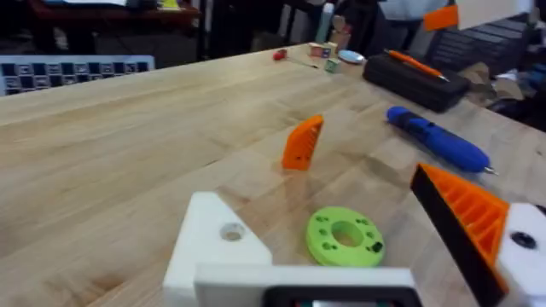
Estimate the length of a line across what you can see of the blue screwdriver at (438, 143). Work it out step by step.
Real span: about 4.8 cm
Endpoints: (433, 153), (445, 130)
Span in pixels = sqrt((445 - 433)^2 + (153 - 130)^2) = 26 px
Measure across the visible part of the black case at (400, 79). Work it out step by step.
Real span: about 25.3 cm
Endpoints: (363, 68), (461, 97)
Span in pixels = sqrt((461 - 363)^2 + (97 - 68)^2) = 102 px
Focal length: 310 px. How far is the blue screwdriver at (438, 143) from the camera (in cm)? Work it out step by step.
Distance from the camera = focal length * real span / span in pixels = 310 * 4.8 / 26 = 57.2 cm
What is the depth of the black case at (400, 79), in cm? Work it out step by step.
Distance from the camera = focal length * real span / span in pixels = 310 * 25.3 / 102 = 76.9 cm
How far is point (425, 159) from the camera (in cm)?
56.8
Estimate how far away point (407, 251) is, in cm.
38.3
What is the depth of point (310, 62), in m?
0.881
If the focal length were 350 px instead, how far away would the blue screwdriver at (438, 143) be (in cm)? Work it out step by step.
Distance from the camera = focal length * real span / span in pixels = 350 * 4.8 / 26 = 64.6 cm
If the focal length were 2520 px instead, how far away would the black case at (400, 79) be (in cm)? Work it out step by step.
Distance from the camera = focal length * real span / span in pixels = 2520 * 25.3 / 102 = 625.1 cm
